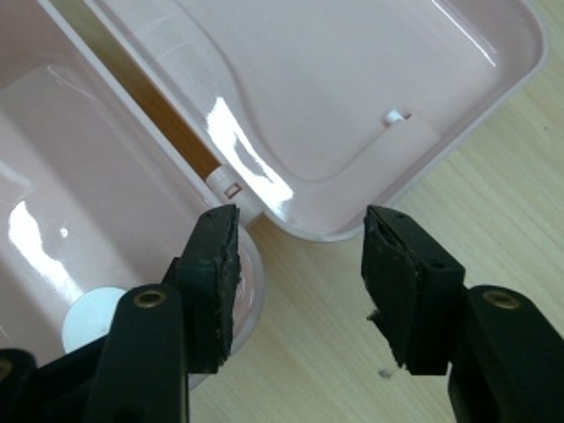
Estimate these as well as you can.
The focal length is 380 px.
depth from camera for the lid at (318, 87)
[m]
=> ~0.17 m
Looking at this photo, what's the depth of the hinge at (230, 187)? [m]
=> ~0.11 m
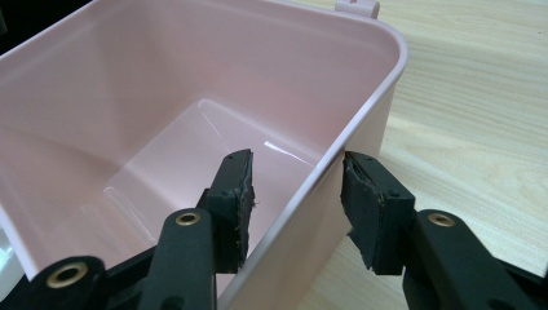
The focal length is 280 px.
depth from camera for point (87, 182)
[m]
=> ~0.24 m
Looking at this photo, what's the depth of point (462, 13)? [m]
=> ~0.31 m
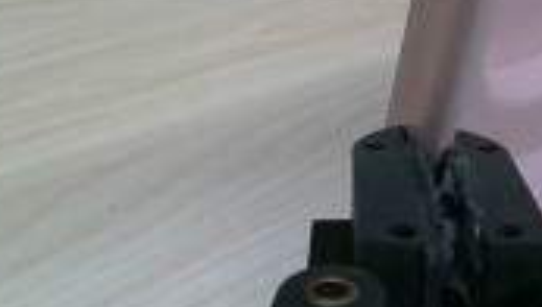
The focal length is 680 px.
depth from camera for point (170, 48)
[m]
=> ~0.35 m
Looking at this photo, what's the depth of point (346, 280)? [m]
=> ~0.08 m
